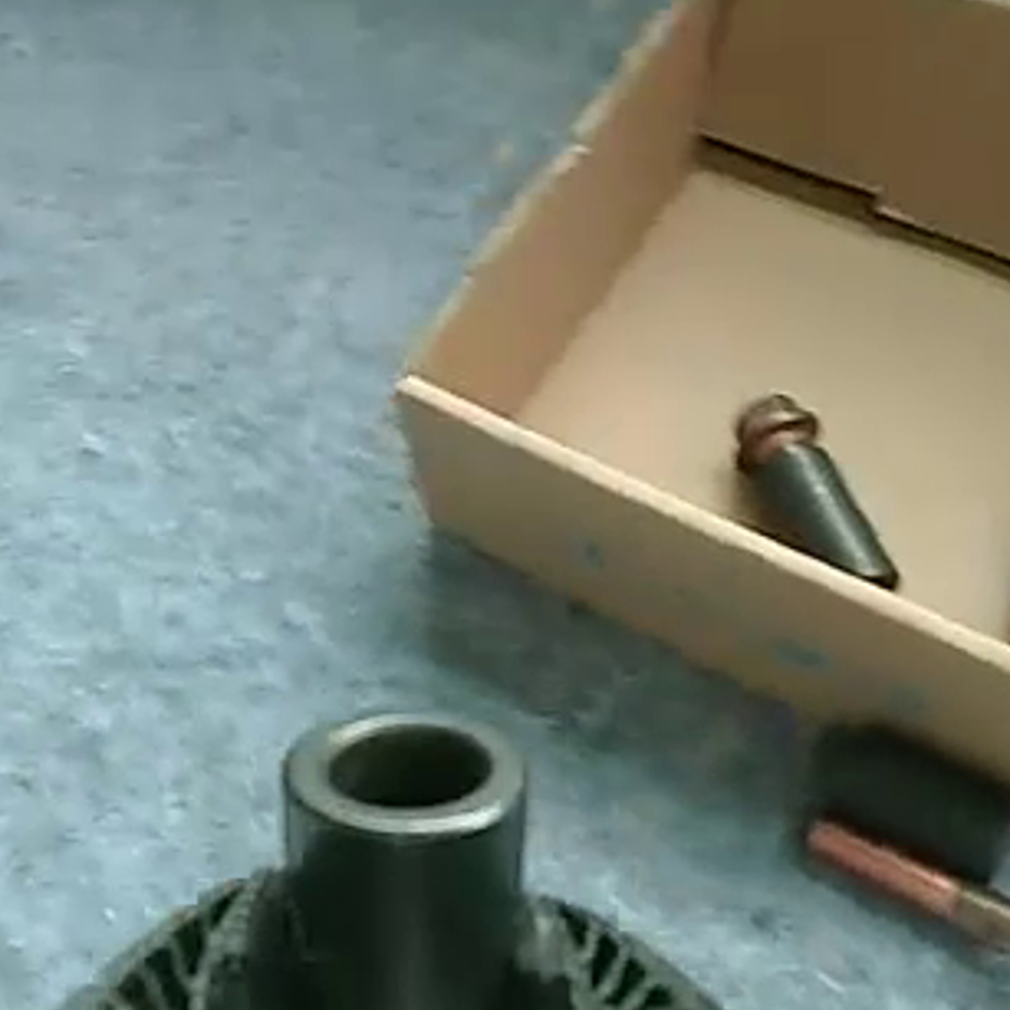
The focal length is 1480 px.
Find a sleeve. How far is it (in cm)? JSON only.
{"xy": [399, 939], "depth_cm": 10.6}
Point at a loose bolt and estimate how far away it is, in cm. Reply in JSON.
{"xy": [1005, 932], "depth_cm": 26.9}
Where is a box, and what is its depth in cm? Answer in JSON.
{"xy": [725, 560], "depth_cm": 27.2}
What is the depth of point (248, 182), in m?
0.398
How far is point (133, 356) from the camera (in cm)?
37.2
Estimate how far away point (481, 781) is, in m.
0.116
